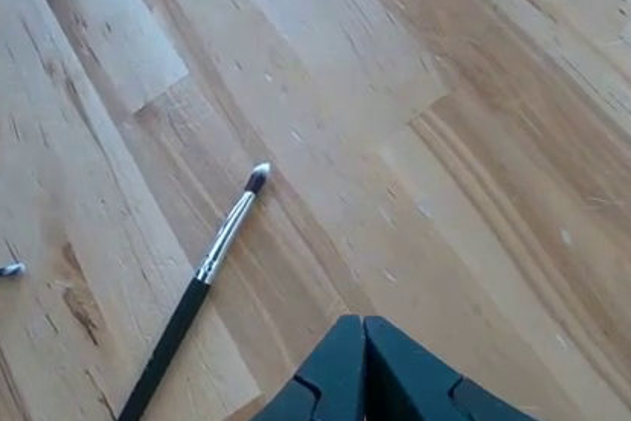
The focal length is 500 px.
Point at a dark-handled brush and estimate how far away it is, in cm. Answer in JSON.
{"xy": [192, 301], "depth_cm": 19.2}
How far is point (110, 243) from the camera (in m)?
0.214
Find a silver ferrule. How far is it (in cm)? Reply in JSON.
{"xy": [212, 263], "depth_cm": 19.5}
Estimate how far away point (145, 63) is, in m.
0.238
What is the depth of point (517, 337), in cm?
16.5
